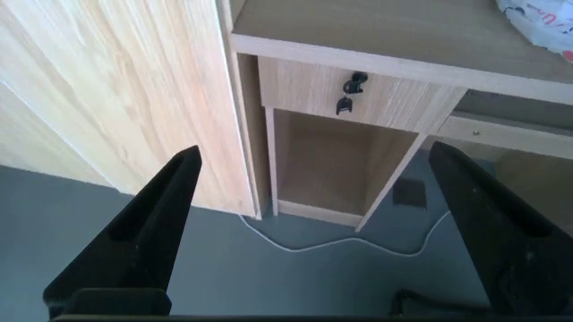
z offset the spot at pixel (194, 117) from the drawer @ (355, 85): 12.0 cm
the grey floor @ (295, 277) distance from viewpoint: 86.9 cm
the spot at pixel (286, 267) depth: 88.0 cm
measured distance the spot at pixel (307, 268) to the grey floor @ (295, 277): 4.3 cm
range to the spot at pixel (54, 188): 111.8 cm
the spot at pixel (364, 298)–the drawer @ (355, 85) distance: 68.4 cm
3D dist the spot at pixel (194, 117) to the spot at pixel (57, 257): 85.0 cm
